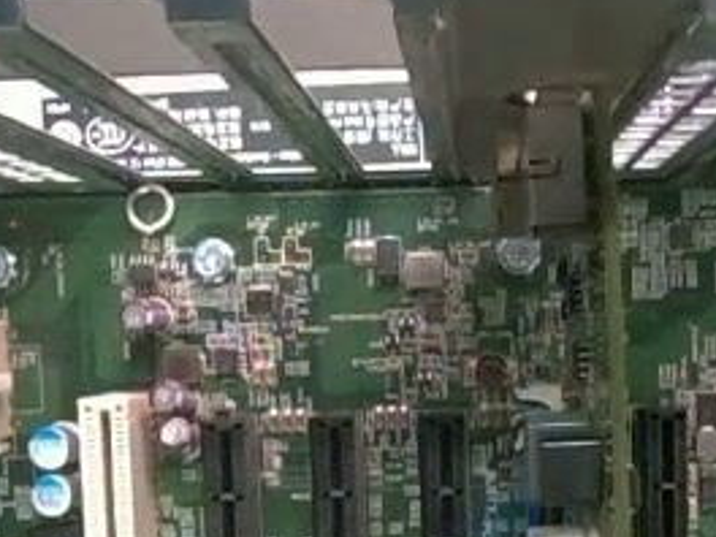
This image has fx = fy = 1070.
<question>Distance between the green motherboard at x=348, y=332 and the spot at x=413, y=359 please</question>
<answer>about 1.3 centimeters</answer>
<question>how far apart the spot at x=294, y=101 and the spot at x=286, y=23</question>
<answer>about 3.1 centimeters</answer>
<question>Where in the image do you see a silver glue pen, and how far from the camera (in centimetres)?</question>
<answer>no silver glue pen in view</answer>
